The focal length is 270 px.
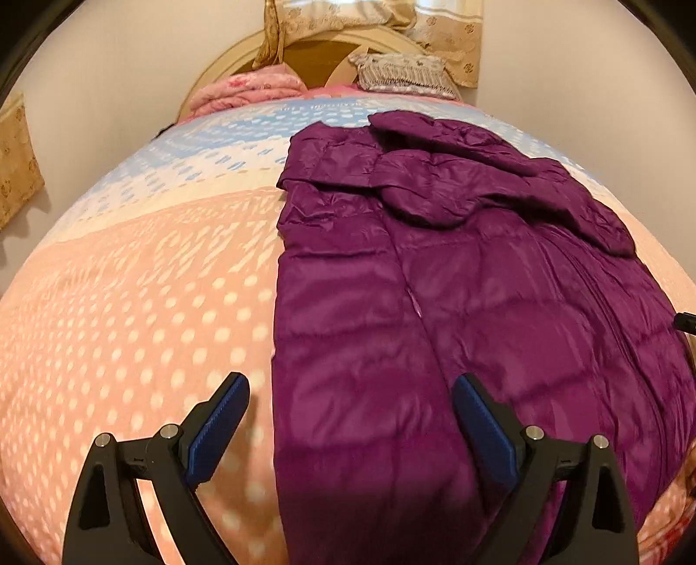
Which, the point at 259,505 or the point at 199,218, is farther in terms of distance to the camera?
the point at 199,218

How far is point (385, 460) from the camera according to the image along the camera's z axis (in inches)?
3.40

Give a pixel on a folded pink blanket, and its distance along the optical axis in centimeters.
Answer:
[247, 88], 98.6 centimeters

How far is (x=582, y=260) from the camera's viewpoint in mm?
164

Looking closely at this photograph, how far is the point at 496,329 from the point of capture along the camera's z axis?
12.2 cm

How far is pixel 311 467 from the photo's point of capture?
0.279 ft

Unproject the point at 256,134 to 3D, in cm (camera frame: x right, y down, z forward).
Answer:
(-19.2, -31.5, 48.8)

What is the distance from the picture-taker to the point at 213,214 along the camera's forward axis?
0.253 m

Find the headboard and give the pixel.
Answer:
(313,56)

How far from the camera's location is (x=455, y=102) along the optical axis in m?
1.136

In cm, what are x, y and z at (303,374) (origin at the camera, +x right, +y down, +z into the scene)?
(-2.0, 4.1, 11.4)

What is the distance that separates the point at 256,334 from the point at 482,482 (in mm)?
137

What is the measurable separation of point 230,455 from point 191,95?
2047 mm

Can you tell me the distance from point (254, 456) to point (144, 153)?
3.045 feet

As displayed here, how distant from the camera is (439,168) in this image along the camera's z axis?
253mm

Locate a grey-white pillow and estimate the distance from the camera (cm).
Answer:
(405, 73), 117.6 cm

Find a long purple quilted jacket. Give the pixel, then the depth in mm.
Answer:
(457, 283), 146 mm

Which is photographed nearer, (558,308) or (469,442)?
(469,442)

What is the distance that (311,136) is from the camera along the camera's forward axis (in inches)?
11.01

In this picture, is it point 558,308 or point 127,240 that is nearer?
point 558,308

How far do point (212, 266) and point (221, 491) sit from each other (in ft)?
0.521
